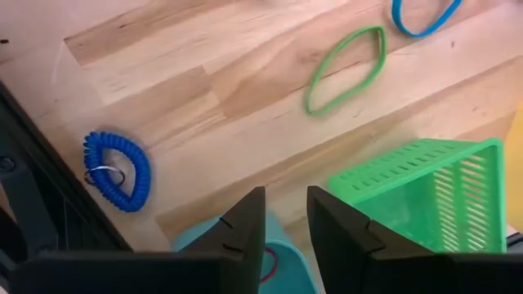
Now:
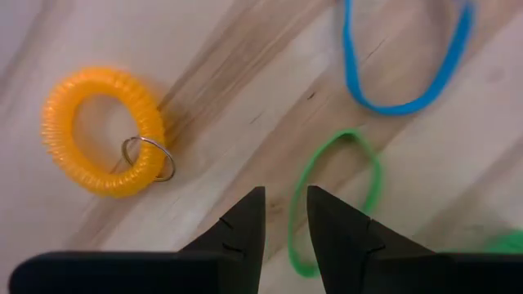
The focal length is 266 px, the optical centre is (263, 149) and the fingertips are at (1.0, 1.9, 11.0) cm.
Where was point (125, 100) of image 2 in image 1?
out of view
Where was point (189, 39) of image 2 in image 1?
out of view
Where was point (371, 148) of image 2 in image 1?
[386, 47]
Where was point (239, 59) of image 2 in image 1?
out of view
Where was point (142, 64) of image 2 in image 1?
out of view
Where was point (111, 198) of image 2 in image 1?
out of view
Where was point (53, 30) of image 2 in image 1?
out of view
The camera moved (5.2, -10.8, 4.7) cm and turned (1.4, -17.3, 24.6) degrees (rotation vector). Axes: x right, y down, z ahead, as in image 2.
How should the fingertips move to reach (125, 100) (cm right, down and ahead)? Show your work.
Match in image 1: out of view, so can't triangulate
Depth by eye ≈ 10.4 cm
Right of the camera = (x - centre x) · depth / focal length = (125 - 263) · 10.4 / 266 = -5.4 cm
Down from the camera = (y - centre y) · depth / focal length = (100 - 149) · 10.4 / 266 = -1.9 cm
Offset = (right, down, depth) - fingertips = (-5.4, -1.9, 10.4) - (1.0, 1.9, 11.0) = (-6.4, -3.8, -0.6) cm
Between the fingers? no
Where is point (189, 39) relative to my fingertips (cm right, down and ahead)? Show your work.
Match in image 1: out of view, so can't triangulate
Depth by eye ≈ 10.5 cm
Right of the camera = (x - centre x) · depth / focal length = (189 - 263) · 10.5 / 266 = -2.9 cm
Down from the camera = (y - centre y) · depth / focal length = (39 - 149) · 10.5 / 266 = -4.3 cm
Offset = (right, down, depth) - fingertips = (-2.9, -4.3, 10.5) - (1.0, 1.9, 11.0) = (-3.9, -6.2, -0.5) cm
Between the fingers? no
